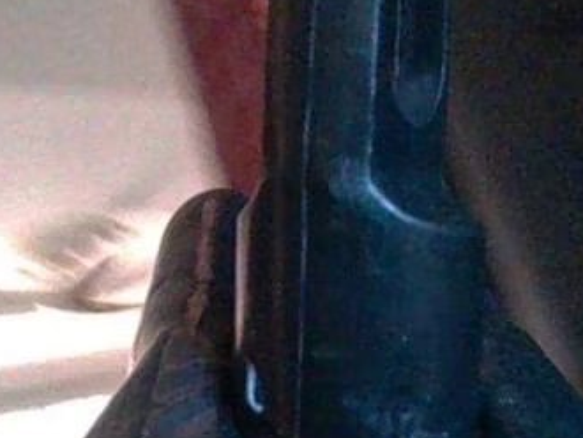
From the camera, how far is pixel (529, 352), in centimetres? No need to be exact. 7 centimetres.
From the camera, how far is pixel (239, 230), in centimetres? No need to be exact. 7 centimetres.
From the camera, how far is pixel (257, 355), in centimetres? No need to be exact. 6 centimetres.
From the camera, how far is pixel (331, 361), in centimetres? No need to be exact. 6 centimetres.
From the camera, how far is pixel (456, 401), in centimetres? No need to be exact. 6 centimetres.
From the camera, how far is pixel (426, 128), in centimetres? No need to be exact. 6 centimetres.
